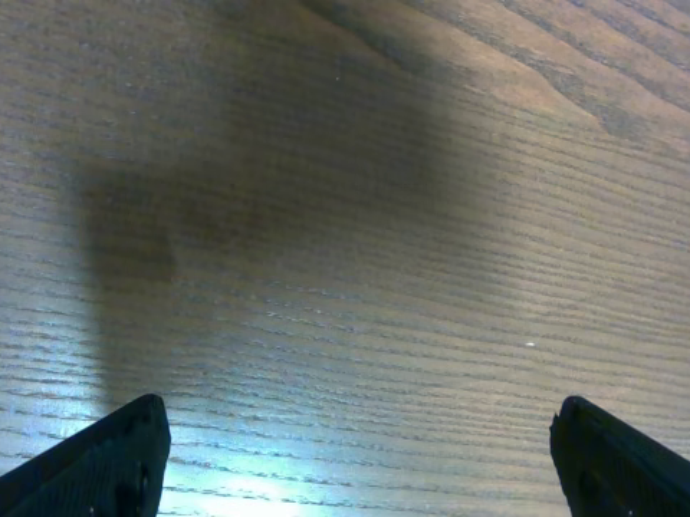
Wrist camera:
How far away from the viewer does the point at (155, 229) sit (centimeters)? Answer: 14 cm.
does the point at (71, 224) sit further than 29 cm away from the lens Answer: No.
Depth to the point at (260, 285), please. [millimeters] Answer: 145 mm.
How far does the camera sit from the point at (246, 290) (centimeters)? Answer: 14 cm.
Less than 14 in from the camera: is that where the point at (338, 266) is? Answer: Yes.
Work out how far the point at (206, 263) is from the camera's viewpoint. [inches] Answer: 6 in.
